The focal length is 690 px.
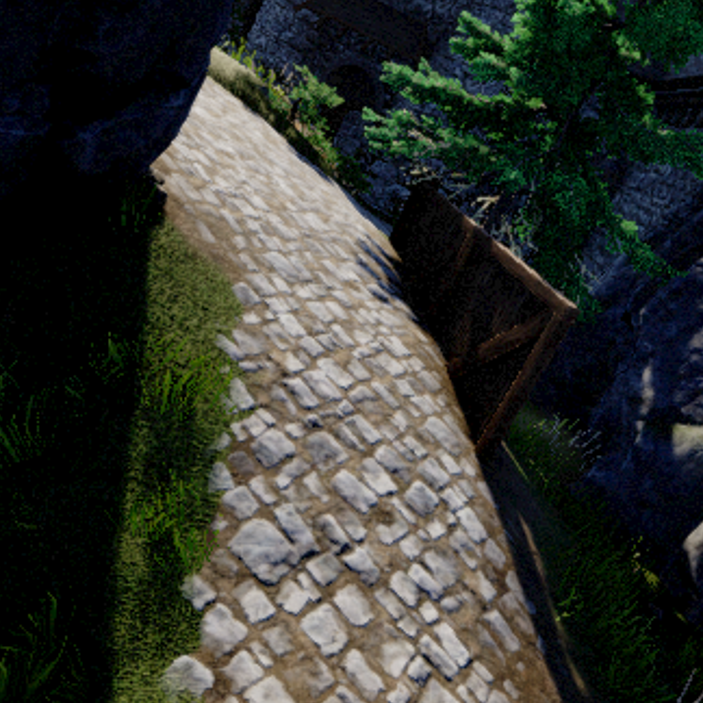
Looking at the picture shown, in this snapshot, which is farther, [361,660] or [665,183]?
[665,183]

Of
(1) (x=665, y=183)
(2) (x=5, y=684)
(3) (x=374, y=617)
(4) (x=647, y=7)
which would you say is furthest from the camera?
(1) (x=665, y=183)

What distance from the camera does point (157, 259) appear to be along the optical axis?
6912 millimetres

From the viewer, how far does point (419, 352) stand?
8796 mm

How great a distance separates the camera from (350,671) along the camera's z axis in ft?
15.6

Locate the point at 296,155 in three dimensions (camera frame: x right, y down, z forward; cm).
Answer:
(-108, -389, 1422)

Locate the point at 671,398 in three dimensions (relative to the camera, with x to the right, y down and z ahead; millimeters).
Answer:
(5177, 771, 10913)

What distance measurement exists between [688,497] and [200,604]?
799cm

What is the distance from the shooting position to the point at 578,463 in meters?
12.6

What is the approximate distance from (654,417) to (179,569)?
28.4 ft

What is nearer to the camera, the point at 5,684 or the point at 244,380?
the point at 5,684

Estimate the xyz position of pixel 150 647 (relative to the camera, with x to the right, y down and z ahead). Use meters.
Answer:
(-1.28, 1.91, 4.44)

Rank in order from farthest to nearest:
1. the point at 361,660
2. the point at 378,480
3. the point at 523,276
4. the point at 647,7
the point at 647,7
the point at 523,276
the point at 378,480
the point at 361,660

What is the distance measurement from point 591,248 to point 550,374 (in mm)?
10298

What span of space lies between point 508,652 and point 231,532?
2.54 metres

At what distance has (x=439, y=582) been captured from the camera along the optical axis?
5.79m

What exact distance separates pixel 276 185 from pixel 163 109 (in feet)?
15.8

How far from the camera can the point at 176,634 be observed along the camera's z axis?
456 cm

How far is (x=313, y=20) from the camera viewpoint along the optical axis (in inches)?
1136

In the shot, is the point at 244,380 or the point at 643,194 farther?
the point at 643,194

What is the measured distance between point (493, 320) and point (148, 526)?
4966 millimetres

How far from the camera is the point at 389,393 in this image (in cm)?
752

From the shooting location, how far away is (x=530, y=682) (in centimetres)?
554
